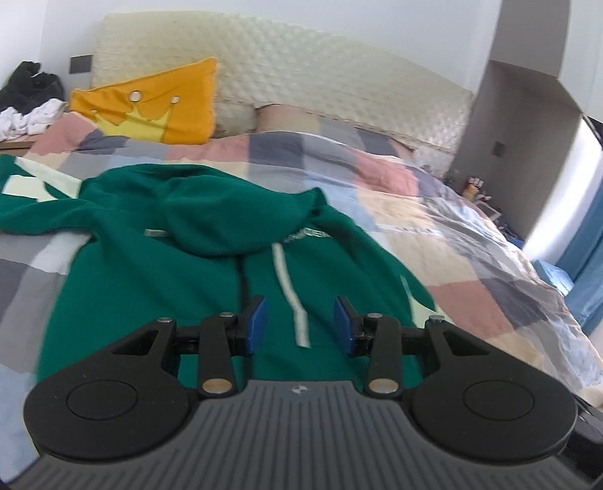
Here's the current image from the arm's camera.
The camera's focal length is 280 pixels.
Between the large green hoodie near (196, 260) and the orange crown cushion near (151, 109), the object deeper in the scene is the orange crown cushion.
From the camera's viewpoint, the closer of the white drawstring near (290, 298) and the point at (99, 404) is the point at (99, 404).
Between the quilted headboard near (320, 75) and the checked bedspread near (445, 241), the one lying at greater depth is the quilted headboard.
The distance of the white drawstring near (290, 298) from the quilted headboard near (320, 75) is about 1.002 m.
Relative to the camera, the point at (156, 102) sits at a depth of 0.855 m.
